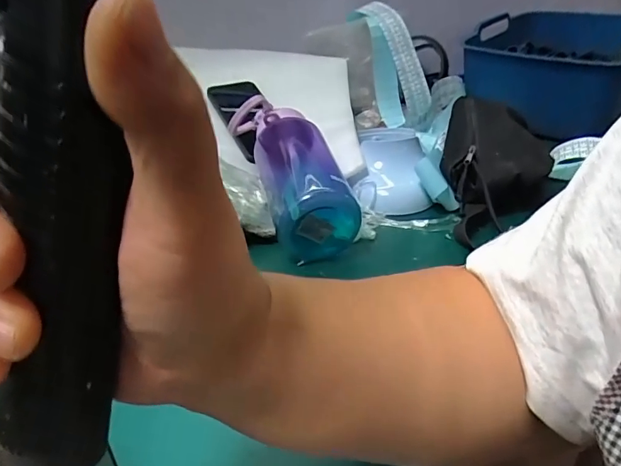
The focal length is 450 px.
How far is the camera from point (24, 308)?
0.391 ft

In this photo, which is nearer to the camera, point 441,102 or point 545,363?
point 545,363

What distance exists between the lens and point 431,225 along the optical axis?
1.725ft

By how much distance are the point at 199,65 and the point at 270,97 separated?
4.86 inches

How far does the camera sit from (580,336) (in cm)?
21.9

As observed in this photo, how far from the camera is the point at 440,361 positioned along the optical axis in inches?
8.59

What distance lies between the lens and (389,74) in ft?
2.69

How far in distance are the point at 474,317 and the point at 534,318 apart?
0.102 ft

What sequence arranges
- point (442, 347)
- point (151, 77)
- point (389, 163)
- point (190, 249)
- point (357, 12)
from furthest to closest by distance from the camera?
point (357, 12)
point (389, 163)
point (442, 347)
point (190, 249)
point (151, 77)

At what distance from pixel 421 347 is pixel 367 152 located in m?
0.40

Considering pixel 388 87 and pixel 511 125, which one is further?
pixel 388 87

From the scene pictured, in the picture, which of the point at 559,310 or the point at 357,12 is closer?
the point at 559,310

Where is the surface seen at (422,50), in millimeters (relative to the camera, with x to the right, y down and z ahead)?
(230, -374, 928)

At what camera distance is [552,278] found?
0.729ft

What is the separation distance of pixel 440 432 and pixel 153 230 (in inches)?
6.59

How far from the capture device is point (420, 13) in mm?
896

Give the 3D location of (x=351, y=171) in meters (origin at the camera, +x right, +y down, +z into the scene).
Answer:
(0.052, -0.078, 0.573)

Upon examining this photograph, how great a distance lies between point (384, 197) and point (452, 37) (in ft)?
2.13

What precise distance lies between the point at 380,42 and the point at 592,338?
0.69 meters

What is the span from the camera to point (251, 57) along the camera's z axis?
710mm

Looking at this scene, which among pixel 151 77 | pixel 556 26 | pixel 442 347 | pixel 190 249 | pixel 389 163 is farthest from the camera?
pixel 556 26

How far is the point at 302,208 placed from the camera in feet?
1.42

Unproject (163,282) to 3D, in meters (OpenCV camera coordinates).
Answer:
(-0.041, 0.014, 0.126)
